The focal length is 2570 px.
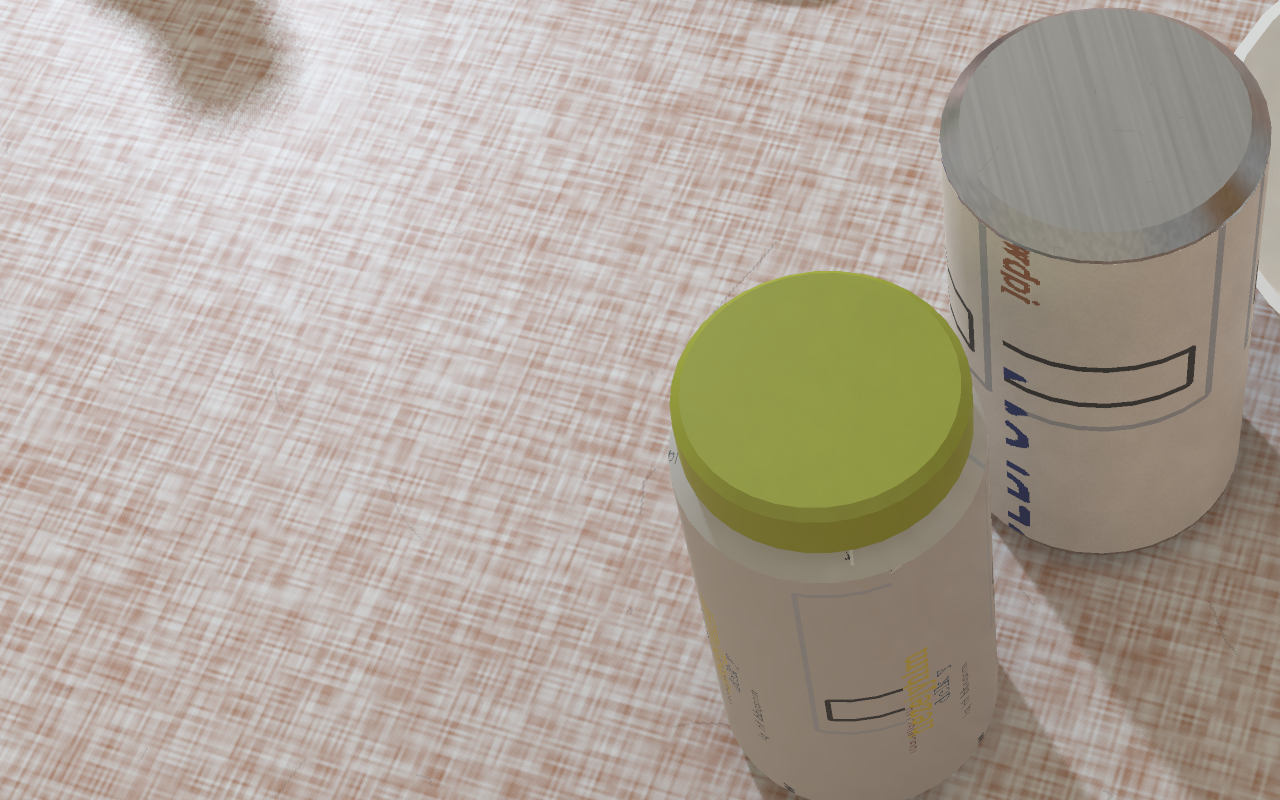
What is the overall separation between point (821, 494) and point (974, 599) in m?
0.06

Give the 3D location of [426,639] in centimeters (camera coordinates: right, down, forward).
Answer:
(-5.1, 5.7, 61.2)

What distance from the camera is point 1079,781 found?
1.869ft

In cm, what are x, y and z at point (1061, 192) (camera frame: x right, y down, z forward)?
(8.3, -4.1, 50.8)

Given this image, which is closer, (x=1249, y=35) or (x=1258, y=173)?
(x=1258, y=173)

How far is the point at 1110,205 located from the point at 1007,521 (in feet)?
0.39

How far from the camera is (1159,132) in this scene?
51.3cm

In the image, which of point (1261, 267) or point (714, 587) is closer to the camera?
point (714, 587)

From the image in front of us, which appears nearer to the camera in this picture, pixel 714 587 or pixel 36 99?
pixel 714 587

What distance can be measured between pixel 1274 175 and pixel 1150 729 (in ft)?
0.48

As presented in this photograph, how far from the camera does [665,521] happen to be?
2.039ft

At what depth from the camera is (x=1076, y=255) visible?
503 millimetres

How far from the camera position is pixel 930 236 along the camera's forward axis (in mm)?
658

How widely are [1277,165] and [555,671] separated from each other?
0.707 feet

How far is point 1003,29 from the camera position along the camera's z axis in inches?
27.29

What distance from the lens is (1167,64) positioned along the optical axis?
1.713 ft

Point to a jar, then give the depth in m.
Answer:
(839, 532), 0.474 m

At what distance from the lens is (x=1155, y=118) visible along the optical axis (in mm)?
515
